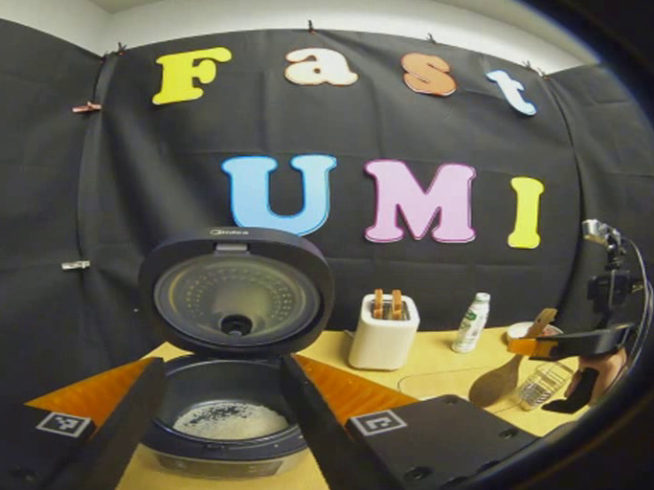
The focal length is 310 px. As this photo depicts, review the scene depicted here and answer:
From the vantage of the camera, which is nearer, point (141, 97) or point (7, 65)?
point (7, 65)

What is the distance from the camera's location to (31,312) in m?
0.602

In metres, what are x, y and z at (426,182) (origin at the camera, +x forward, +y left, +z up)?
(0.903, -0.322, 0.210)

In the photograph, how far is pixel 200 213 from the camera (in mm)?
899

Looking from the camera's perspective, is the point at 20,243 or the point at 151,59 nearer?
the point at 20,243

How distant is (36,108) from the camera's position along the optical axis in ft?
1.793

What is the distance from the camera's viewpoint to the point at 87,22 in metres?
0.680

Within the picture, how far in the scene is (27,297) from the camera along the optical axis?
1.941ft

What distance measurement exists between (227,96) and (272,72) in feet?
0.595

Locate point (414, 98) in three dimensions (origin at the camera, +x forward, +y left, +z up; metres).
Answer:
(0.865, -0.326, 0.517)

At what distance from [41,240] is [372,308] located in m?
1.019

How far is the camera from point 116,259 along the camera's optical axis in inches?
33.88

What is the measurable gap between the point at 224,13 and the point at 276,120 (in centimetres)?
63.7

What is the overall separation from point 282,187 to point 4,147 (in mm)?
894

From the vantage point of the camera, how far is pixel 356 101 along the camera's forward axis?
87.7 centimetres

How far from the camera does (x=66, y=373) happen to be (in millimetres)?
727

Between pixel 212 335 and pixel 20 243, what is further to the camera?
pixel 20 243

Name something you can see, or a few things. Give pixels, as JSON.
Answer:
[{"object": "rice cooker", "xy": [226, 441]}, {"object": "spoon", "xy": [491, 382]}, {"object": "wire chopstick holder", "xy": [542, 384]}]
